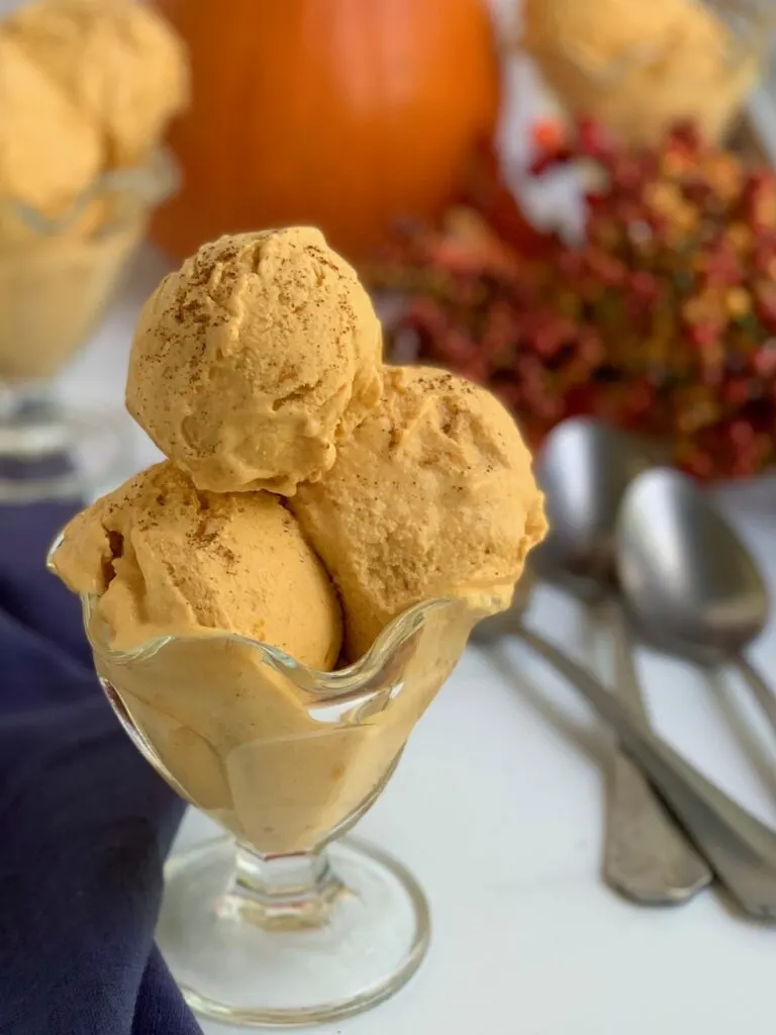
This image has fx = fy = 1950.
What's the overall length of the scoop of pumpkin ice cream at [201, 567] (m)?
Answer: 0.06 m
Which would the camera see as farther away: the glass dessert dish at [285, 812] or the metal spoon at [588, 555]?
Answer: the metal spoon
